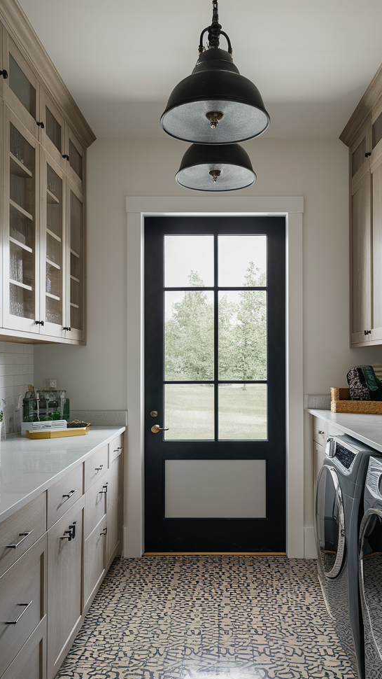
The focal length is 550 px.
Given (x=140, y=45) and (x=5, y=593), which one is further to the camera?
(x=140, y=45)

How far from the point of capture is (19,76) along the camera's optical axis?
7.80ft

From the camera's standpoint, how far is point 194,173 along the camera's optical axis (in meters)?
2.20

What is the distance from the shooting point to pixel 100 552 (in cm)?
281

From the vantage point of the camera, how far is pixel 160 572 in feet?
10.5

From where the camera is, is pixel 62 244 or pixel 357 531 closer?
pixel 357 531

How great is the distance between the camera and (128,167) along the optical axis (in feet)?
11.7

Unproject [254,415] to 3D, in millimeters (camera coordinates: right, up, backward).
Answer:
(423, -507, -3617)

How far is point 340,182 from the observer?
138 inches

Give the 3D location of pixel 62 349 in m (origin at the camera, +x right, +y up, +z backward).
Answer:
(-0.82, -0.07, -3.54)

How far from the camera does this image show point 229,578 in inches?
123

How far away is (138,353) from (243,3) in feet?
6.57

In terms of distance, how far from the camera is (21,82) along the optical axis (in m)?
2.39

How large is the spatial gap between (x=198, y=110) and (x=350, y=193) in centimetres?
204

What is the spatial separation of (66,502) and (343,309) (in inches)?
84.7

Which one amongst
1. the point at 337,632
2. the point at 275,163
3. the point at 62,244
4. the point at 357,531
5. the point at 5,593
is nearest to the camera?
the point at 5,593

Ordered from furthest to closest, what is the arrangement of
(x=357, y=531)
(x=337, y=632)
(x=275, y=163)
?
1. (x=275, y=163)
2. (x=337, y=632)
3. (x=357, y=531)

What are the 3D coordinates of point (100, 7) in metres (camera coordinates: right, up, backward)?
(-0.36, 1.34, -2.26)

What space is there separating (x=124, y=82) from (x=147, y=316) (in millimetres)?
1398

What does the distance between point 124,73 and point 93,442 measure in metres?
1.84

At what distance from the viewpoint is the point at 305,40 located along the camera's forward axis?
8.05 feet

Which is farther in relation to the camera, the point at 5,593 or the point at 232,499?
the point at 232,499

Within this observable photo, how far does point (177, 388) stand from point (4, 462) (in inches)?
64.0
